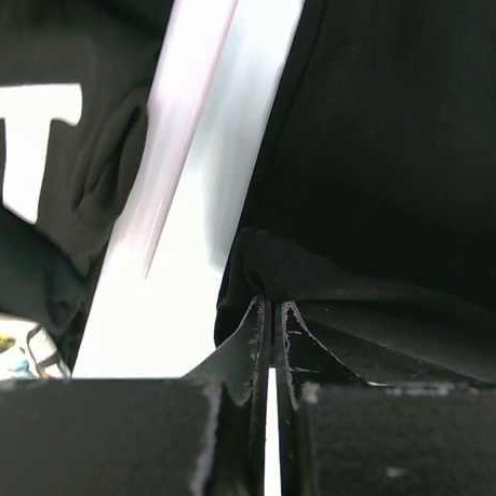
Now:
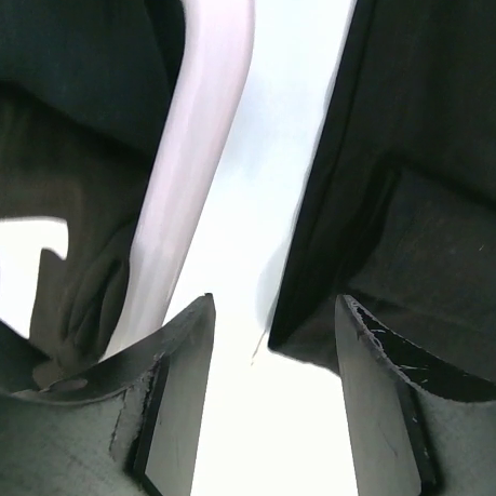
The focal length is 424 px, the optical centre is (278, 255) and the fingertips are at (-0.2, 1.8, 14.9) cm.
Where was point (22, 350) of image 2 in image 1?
[28, 236]
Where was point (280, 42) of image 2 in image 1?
out of view
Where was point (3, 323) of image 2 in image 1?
[8, 209]
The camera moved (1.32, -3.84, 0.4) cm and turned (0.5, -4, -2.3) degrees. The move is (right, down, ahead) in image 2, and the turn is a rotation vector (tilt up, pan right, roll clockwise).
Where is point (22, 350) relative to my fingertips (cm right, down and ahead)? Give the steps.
In image 1: (28, 236)
Lens distortion: small
Without the rotation = (28, 236) rotated by (-0.5, 4, 2.3) degrees = (67, 231)
Shift in y = 231 - 350 = -119 px
Pixels from centre = 231 - 255 = -24 px
Depth = (focal length · move down - pixels from centre · move ahead) / shift = (424 · (-3.84) - (-24) · 0.4) / (-119) = (-1628.16 - (-9.6)) / (-119) = -1618.56 / (-119) = 13.6 cm
Right of the camera = (x - centre x) · depth / focal length = (22 - 278) · 13.6 / 424 = -8.2 cm
Down from the camera = (y - centre y) · depth / focal length = (350 - 255) · 13.6 / 424 = 3.0 cm
Offset = (right, down, depth) - fingertips = (-8.2, 3.0, 13.6) - (-0.2, 1.8, 14.9) = (-8.0, 1.2, -1.3) cm
Between the fingers? no
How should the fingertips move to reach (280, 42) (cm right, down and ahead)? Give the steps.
In image 1: out of view, so can't triangulate
Estimated depth ≈ 17.3 cm
Right of the camera = (x - centre x) · depth / focal length = (280 - 278) · 17.3 / 424 = 0.1 cm
Down from the camera = (y - centre y) · depth / focal length = (42 - 255) · 17.3 / 424 = -8.7 cm
Offset = (right, down, depth) - fingertips = (0.1, -8.7, 17.3) - (-0.2, 1.8, 14.9) = (0.3, -10.5, 2.4) cm
Between the fingers? no
